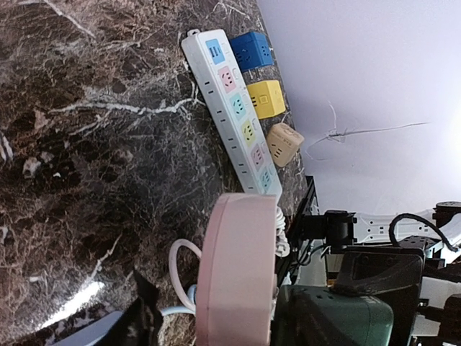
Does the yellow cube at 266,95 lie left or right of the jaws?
right

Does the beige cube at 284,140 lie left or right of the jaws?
right

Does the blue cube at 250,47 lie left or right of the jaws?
right

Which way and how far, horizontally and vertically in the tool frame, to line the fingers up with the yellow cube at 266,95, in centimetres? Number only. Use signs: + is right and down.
[6.3, -4.9]

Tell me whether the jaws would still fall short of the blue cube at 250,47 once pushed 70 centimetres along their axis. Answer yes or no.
No

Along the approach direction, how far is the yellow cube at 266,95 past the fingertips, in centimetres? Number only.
32.8

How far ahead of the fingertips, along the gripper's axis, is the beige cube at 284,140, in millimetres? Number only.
341

